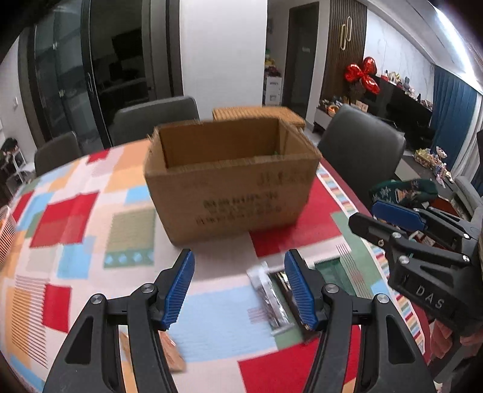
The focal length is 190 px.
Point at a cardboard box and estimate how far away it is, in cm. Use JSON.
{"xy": [232, 184], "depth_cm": 22.6}
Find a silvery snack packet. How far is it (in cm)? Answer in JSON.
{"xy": [269, 298], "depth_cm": 22.7}
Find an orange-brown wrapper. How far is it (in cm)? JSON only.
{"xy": [174, 354], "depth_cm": 17.0}
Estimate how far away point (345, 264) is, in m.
0.273
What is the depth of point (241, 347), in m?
0.191
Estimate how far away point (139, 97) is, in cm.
238.5
